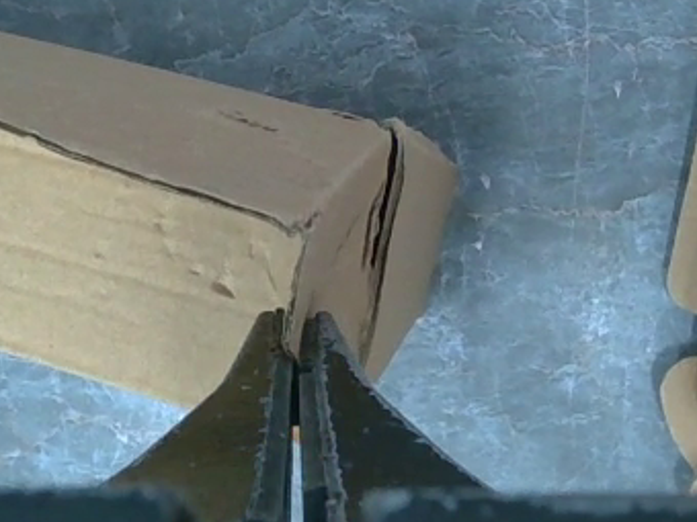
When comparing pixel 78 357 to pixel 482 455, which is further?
pixel 482 455

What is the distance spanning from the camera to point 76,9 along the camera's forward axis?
35.7 cm

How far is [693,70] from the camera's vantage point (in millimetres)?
318

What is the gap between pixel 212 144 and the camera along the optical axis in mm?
174

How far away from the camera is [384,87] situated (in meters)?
0.34

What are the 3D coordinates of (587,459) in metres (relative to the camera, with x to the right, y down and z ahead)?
(0.089, 0.075, 0.340)

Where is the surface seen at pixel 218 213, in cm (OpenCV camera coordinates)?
(-2.3, -0.8, 15.3)

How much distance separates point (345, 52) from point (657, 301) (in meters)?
0.15

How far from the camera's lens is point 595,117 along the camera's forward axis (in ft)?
1.07

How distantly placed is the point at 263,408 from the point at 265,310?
0.06m

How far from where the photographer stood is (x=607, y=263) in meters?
0.33

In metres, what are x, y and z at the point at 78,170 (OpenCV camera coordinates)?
(-0.050, -0.017, 0.160)

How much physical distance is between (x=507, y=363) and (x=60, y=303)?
0.21 meters

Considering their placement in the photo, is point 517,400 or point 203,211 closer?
point 203,211

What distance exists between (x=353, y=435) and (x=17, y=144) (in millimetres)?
102

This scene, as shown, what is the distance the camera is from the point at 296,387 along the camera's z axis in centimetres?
11.1

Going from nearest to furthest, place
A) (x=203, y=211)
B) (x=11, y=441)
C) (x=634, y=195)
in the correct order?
(x=203, y=211) < (x=634, y=195) < (x=11, y=441)

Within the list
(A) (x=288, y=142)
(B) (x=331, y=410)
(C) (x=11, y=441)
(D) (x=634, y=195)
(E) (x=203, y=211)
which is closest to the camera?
(B) (x=331, y=410)

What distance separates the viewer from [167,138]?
17.3cm

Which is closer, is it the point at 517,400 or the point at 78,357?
the point at 78,357

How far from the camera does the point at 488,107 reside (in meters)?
0.33

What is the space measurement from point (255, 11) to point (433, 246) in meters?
0.12

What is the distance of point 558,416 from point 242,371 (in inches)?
9.83
